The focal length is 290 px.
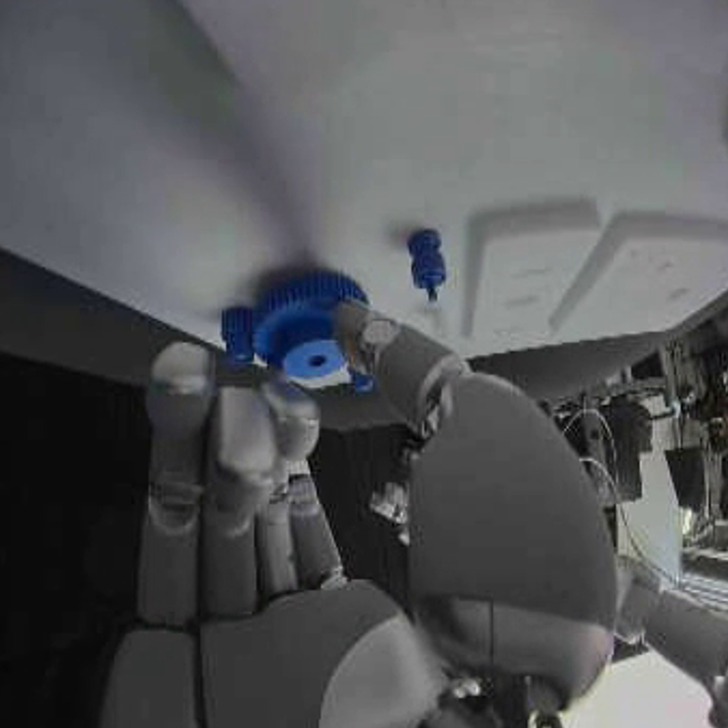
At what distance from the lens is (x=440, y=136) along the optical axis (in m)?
0.076

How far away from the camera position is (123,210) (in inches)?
2.92

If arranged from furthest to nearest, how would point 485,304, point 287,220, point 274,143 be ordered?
1. point 485,304
2. point 287,220
3. point 274,143

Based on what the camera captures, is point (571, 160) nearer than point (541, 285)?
Yes

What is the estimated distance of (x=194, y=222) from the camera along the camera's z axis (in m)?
0.090

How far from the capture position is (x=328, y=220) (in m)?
0.104

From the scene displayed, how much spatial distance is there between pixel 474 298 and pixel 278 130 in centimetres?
12.0

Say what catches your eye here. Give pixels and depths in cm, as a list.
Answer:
- small blue stud (423, 259): 11.1 cm
- blue toothed gear wheel (311, 322): 13.7 cm

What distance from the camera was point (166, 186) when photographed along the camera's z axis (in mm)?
73

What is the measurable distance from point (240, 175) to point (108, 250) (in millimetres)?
63

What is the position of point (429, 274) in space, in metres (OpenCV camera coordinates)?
(0.025, -0.028, 0.111)

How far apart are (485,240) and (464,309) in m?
0.070

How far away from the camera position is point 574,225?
9.6cm

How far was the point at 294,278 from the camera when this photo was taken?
0.434 feet

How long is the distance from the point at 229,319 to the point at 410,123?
11.5 cm

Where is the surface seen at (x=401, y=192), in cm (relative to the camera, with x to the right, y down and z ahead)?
(1.3, -4.8, 9.6)

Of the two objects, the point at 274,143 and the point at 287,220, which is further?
the point at 287,220

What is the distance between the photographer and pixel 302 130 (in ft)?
0.232
